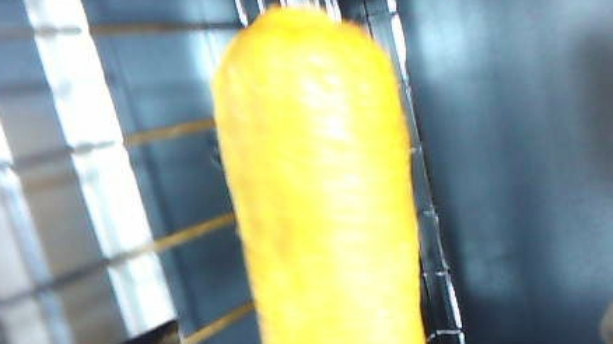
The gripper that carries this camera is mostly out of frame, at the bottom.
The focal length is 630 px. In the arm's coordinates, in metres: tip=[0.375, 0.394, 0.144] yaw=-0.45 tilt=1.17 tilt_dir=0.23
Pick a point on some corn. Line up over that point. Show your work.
Corn: at (326, 276)
Where the gripper would land: (399, 337)
Offset right in the image ≈ -0.015 m
Offset up in the image ≈ 0.011 m
Image right, in the arm's axes = (cos(yaw), sin(yaw)) = (cos(-0.45), sin(-0.45)) = (0.900, -0.435)
Image up, in the arm's axes = (-sin(yaw), cos(yaw)) = (0.435, 0.900)
Move = offset right × image right + offset up × image up = -0.015 × (0.900, -0.435) + 0.011 × (0.435, 0.900) = (-0.009, 0.016) m
New position = tip + move = (0.375, 0.394) + (-0.009, 0.016) = (0.366, 0.410) m
Distance to move = √((-0.009)² + 0.016²) = 0.018 m
Lined up before the move (within 0.02 m)? 0.018 < 0.02, so yes
